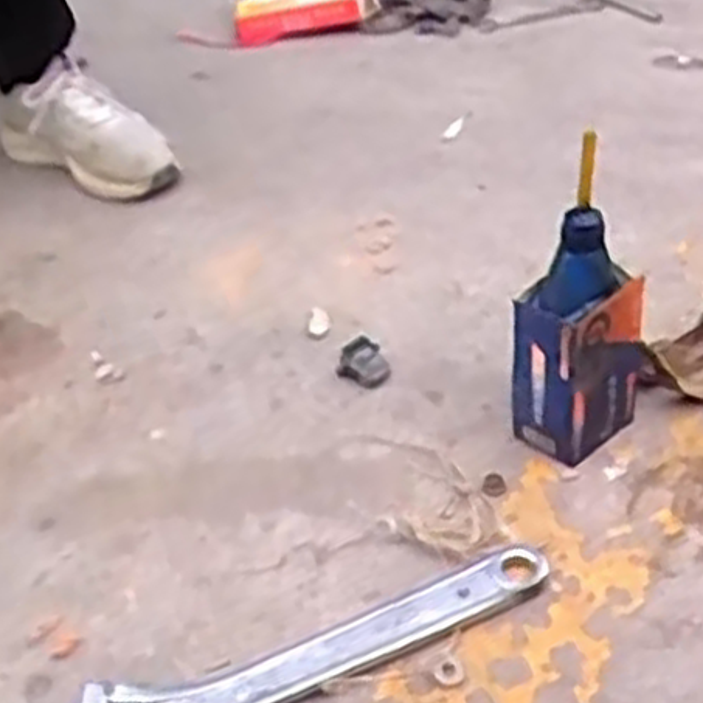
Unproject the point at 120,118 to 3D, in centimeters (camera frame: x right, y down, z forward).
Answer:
(-25.2, -25.4, 125.8)

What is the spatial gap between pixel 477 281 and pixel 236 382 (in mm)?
252

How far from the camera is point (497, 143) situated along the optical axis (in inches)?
50.56

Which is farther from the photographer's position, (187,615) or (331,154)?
(331,154)

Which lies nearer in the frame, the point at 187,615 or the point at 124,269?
the point at 187,615

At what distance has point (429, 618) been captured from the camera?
2.377 ft

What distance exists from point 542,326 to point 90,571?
362 mm

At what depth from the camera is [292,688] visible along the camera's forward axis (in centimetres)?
69.4

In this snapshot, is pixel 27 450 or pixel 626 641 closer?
pixel 626 641

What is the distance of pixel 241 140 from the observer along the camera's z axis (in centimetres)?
129.6

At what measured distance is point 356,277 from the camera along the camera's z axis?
3.461 feet

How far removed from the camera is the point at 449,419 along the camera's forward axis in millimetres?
895

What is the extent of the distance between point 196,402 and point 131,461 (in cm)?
7.7

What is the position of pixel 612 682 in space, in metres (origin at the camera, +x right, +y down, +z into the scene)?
(0.160, 0.203, 0.683)

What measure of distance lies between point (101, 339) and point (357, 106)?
534 mm

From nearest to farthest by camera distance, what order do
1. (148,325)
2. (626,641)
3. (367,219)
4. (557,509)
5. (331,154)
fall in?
1. (626,641)
2. (557,509)
3. (148,325)
4. (367,219)
5. (331,154)

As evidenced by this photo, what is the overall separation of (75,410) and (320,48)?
76.7 cm

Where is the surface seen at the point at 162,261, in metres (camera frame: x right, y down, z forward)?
(-0.183, -0.087, 1.109)

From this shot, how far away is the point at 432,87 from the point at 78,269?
1.725 feet

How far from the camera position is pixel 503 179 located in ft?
4.00

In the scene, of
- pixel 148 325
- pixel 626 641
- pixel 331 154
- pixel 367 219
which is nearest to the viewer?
pixel 626 641

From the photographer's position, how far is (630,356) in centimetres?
82.4

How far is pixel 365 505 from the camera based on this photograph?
81.4 centimetres
